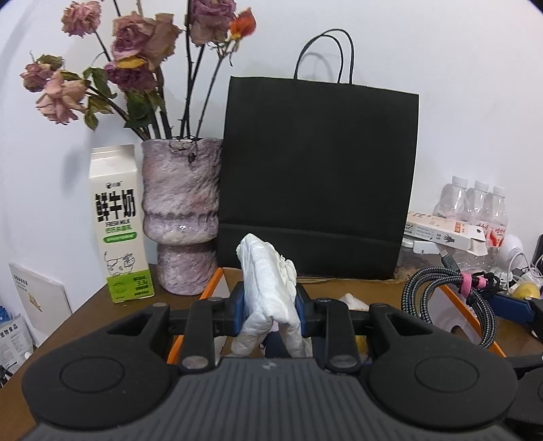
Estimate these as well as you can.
Pick the nearer of point x=189, y=30 and point x=131, y=211. Should be point x=189, y=30.
Pick the nearer of point x=200, y=93 and point x=307, y=125. Should be point x=307, y=125.
Pick the nearer of point x=211, y=103 and point x=257, y=283. Should be point x=257, y=283.
At what distance from the camera does point x=93, y=124 appear? I'd estimate 10.0 inches.
Say how far point x=257, y=283 is from point x=189, y=30. They're about 10.6 inches apart.
